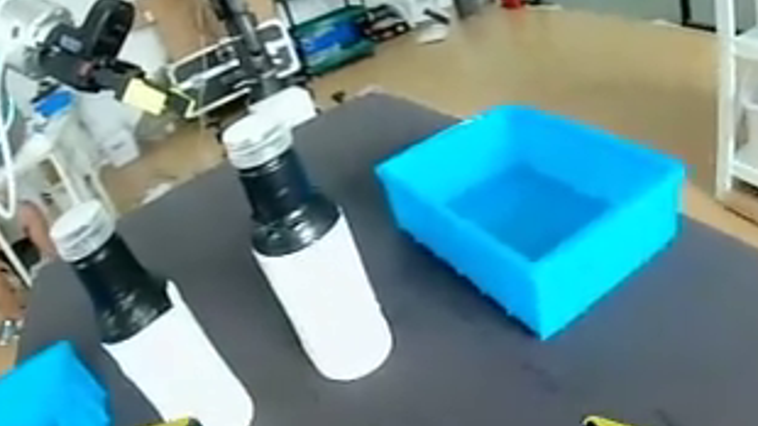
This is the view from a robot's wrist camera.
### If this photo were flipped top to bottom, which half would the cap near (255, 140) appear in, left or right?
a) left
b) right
a

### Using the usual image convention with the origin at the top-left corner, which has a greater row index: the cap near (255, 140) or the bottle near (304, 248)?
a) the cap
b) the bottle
b

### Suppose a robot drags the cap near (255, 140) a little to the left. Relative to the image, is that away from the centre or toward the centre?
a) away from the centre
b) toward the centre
a

